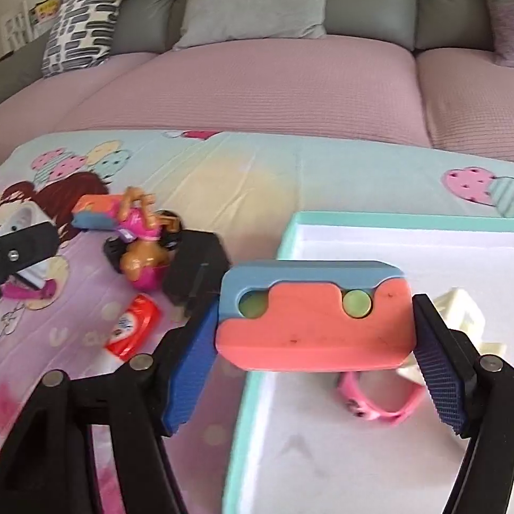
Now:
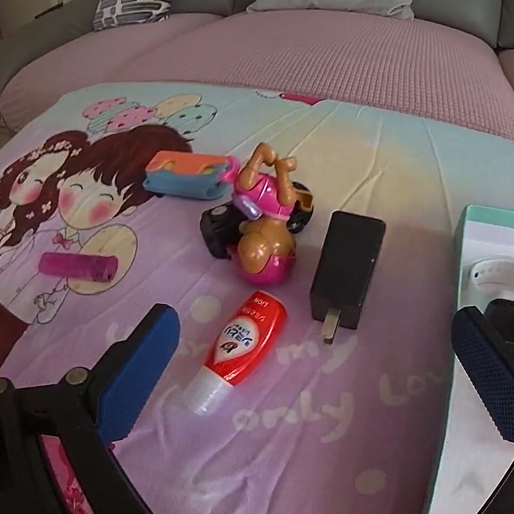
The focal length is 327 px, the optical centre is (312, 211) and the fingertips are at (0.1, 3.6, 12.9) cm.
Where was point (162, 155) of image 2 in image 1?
[85, 199]
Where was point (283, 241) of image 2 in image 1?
[155, 256]
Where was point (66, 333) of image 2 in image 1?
[22, 339]
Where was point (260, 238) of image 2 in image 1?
[134, 255]
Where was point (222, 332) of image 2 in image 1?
[115, 324]
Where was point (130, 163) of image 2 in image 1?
[65, 206]
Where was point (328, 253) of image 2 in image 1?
[174, 261]
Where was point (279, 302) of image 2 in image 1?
[151, 300]
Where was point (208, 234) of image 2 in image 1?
[110, 256]
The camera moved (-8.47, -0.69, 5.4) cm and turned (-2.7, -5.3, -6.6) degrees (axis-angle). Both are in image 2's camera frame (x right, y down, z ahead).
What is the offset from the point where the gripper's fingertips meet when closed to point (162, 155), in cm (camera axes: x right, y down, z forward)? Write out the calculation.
Same point in image 1: (85, 199)
Lens distortion: too large to triangulate
Depth by eye ≈ 25.0 cm
Right of the camera ≈ -12.5 cm
Down from the camera ≈ -4.6 cm
From the fingertips = (right, down, depth) - fingertips = (-12.5, -4.6, 25.0) - (0.1, 3.6, 12.9) = (-12.6, -8.2, 12.1) cm
Between the fingers? no
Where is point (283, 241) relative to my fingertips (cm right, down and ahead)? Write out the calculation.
Same point in image 1: (155, 256)
Lens distortion: too large to triangulate
Depth by eye ≈ 18.0 cm
Right of the camera = (x - centre x) × depth / focal length = (283 - 312) × 18.0 / 327 = -1.6 cm
Down from the camera = (y - centre y) × depth / focal length = (241 - 211) × 18.0 / 327 = 1.7 cm
From the fingertips = (right, down, depth) - fingertips = (-1.6, 1.7, 18.0) - (0.1, 3.6, 12.9) = (-1.7, -1.9, 5.1) cm
Between the fingers? no
